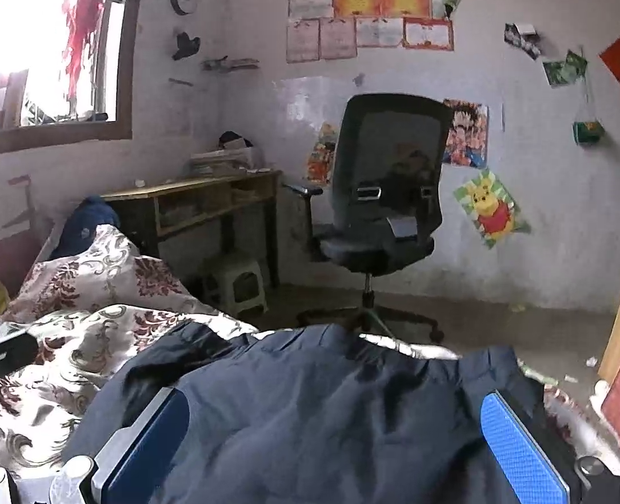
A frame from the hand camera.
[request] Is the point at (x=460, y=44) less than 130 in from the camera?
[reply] yep
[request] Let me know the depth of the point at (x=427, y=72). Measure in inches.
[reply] around 65.6 in
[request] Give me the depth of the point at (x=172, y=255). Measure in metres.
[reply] around 1.710 m
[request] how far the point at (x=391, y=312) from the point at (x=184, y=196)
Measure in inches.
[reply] around 37.7 in
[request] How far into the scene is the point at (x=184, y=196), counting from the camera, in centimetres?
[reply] around 124.6 cm
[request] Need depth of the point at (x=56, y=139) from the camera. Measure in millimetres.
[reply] around 973 mm
